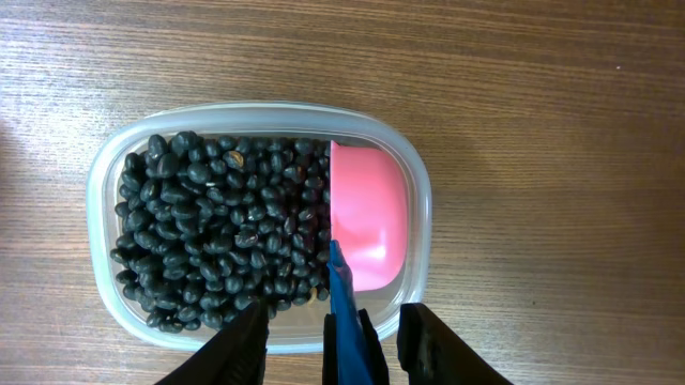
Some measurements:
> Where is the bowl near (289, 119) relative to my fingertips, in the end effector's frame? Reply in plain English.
Move 2.3 cm to the left, 3.6 cm up and 8.5 cm forward.
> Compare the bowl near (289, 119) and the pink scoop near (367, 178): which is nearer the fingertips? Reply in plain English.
The pink scoop.
